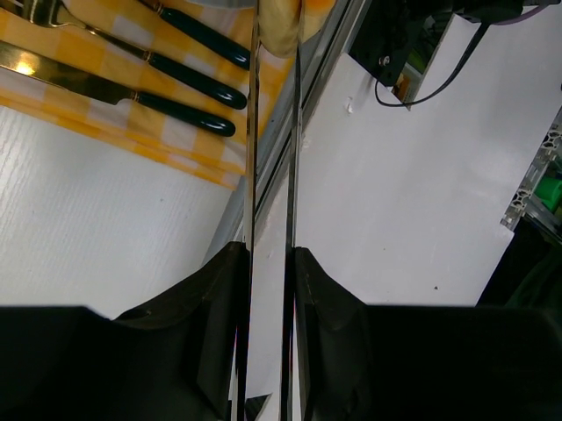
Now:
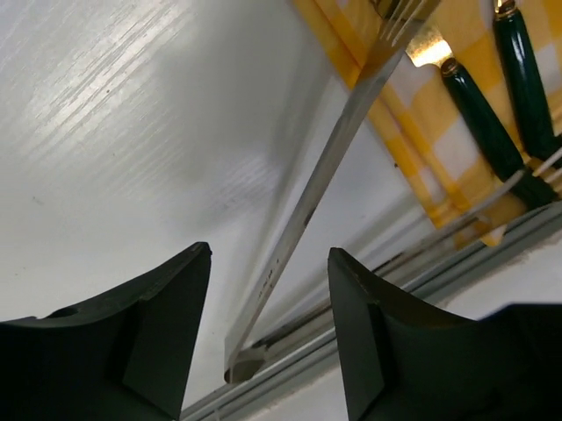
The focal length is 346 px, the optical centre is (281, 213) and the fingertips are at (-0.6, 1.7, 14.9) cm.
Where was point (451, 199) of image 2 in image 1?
[200, 162]
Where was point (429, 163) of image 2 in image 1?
[166, 150]
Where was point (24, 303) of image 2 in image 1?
out of view
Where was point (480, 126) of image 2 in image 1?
[187, 114]
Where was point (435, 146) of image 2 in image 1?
[163, 139]
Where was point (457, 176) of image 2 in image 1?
[190, 148]
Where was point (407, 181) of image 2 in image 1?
[168, 166]
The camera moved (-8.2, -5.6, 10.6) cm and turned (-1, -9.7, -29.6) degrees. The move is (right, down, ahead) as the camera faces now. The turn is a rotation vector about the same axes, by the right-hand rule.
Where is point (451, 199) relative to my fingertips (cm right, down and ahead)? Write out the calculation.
Same point in image 1: (200, 162)
Lens distortion: small
With the camera's turn undone = (200, 162) rotated by (1, 9.7, 29.6) degrees = (294, 139)
Shift in x = 294 - 451 = -157 px
Pixels from centre = 294 - 281 = 13 px
Depth = (focal length * move right - pixels from centre * move ahead) / shift = (346 * (-8.2) - 13 * 10.6) / (-157) = (-2837.2 - 137.8) / (-157) = -2975 / (-157) = 18.9 cm
Right of the camera: about 9.4 cm
Down from the camera: about -0.8 cm
Offset = (right, down, depth) - fingertips = (9.4, -0.8, 18.9) - (-0.6, 1.7, 14.9) = (10.0, -2.5, 4.0) cm
Would the fingertips close on that exact spot? no
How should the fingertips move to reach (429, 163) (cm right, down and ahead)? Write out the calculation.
Same point in image 1: (166, 150)
Lens distortion: small
With the camera's turn undone = (166, 150) rotated by (1, 9.7, 29.6) degrees = (271, 113)
Shift in x = 271 - 429 = -158 px
Pixels from centre = 271 - 281 = -10 px
Depth = (focal length * move right - pixels from centre * move ahead) / shift = (346 * (-8.2) - (-10) * 10.6) / (-158) = (-2837.2 - (-106)) / (-158) = -2731.2 / (-158) = 17.3 cm
Right of the camera = (x - centre x) * depth / focal length = (429 - 281) * 17.3 / 346 = 7.4 cm
Down from the camera = (y - centre y) * depth / focal length = (163 - 213) * 17.3 / 346 = -2.5 cm
Offset = (right, down, depth) - fingertips = (7.4, -2.5, 17.3) - (-0.6, 1.7, 14.9) = (8.0, -4.2, 2.4) cm
Would the fingertips close on that exact spot? no
